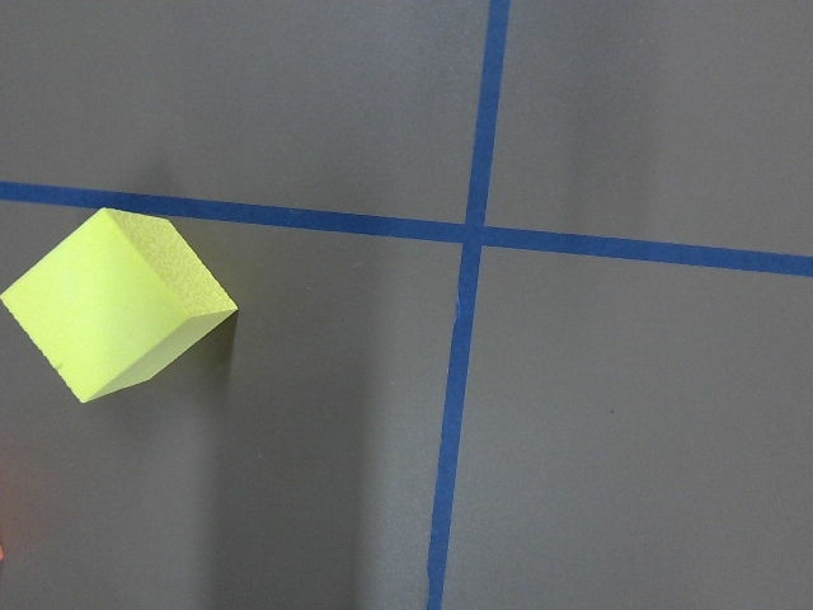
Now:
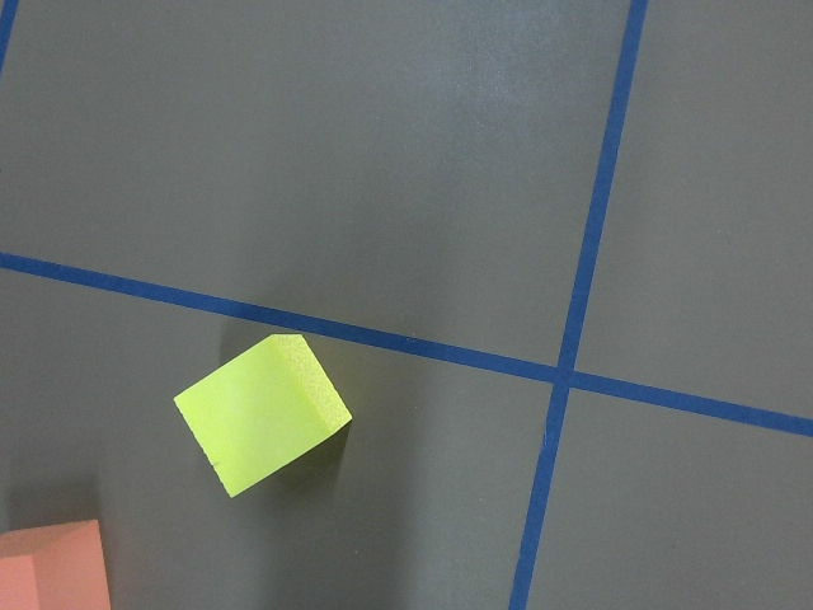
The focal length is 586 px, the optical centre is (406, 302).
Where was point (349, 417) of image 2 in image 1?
[233, 306]
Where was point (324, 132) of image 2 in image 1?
out of view
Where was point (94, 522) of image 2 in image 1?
out of view
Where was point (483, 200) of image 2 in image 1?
[360, 35]
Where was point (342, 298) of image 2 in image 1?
[209, 171]
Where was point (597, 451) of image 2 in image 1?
[518, 315]
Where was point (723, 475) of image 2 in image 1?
[661, 326]
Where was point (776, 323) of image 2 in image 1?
[712, 145]
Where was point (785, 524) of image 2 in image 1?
[734, 372]
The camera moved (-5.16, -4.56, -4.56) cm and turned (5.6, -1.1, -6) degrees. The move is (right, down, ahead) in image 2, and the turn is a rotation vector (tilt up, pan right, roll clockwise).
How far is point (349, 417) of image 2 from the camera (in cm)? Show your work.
Match in image 1: (233, 306)
Lens distortion: small
Without the rotation = (233, 306) rotated by (-5.6, 1.1, 6) degrees = (242, 346)
Shift in x = 242 - 349 = -107 px
Pixels from centre = 242 - 406 = -164 px
Depth = (focal length × move right - pixels from centre × move ahead) / shift = (586 × (-5.16) - (-164) × (-4.56)) / (-107) = (-3023.76 - 747.84) / (-107) = -3771.6 / (-107) = 35.2 cm
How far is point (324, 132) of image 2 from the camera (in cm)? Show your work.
Match in image 1: out of view, so can't triangulate
Depth ≈ 36.6 cm
